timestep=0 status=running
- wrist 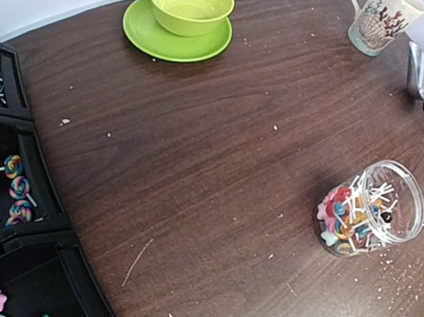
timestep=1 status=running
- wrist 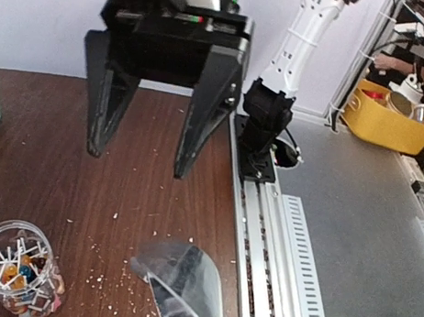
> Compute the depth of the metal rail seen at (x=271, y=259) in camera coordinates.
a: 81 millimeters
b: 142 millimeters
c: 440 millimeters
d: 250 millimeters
c
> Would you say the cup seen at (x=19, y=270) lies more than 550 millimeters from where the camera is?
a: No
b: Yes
a
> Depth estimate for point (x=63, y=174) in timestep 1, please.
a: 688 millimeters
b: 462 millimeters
b
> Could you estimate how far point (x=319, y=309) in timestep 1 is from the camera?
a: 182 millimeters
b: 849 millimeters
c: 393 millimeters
c
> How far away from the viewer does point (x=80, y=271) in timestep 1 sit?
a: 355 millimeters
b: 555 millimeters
a
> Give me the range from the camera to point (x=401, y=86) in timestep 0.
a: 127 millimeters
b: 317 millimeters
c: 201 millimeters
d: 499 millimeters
d
